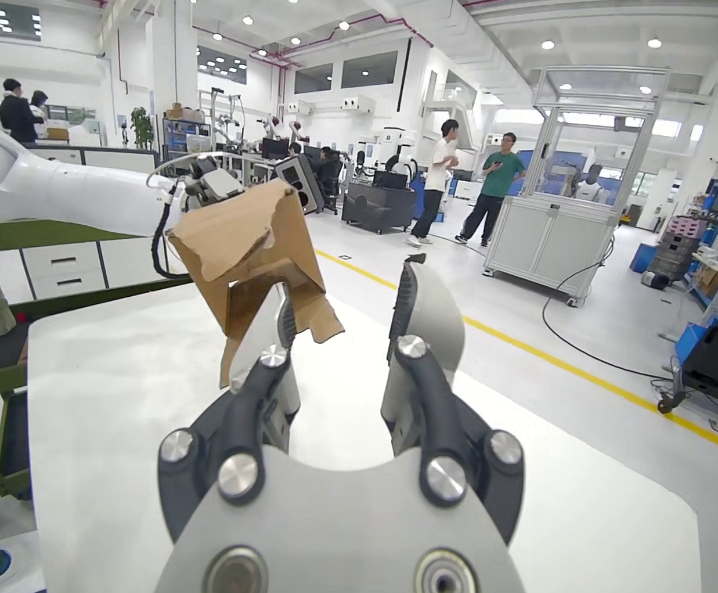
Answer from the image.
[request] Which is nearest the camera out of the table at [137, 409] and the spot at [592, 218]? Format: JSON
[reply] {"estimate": "table at [137, 409]"}
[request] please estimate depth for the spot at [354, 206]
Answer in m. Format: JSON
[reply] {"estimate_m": 4.57}
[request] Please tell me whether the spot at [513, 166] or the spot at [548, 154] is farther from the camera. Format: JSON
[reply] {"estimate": "spot at [513, 166]"}
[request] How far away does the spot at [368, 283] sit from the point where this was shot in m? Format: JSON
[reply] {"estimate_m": 2.64}
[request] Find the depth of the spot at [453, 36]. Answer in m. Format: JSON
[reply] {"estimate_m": 4.36}
